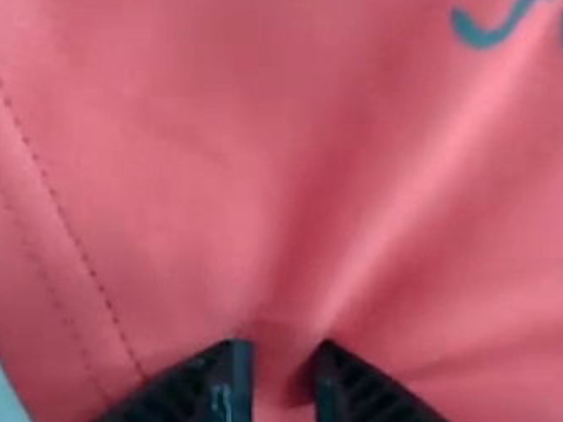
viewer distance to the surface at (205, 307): 0.115 m
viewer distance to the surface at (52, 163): 0.107 m
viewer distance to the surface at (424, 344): 0.118 m
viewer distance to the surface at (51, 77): 0.105 m
